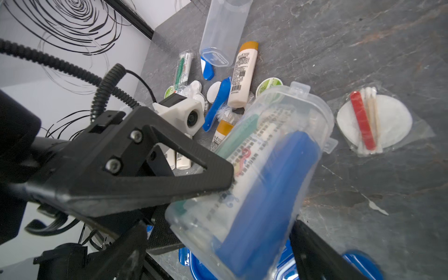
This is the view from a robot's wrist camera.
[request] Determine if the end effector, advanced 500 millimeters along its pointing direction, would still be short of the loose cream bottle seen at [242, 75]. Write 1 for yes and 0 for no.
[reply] 0
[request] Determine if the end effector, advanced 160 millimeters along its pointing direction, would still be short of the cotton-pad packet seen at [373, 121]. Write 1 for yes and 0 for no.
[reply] 0
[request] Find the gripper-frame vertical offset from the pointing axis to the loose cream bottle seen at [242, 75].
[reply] Up: 5.9 centimeters.
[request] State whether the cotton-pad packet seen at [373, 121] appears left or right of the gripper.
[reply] Right.
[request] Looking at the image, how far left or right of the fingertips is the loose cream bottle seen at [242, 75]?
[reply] Right: 3.7 centimeters.
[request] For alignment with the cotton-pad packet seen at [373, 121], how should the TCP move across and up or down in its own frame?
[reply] Right: 16.7 centimeters, up: 2.8 centimeters.
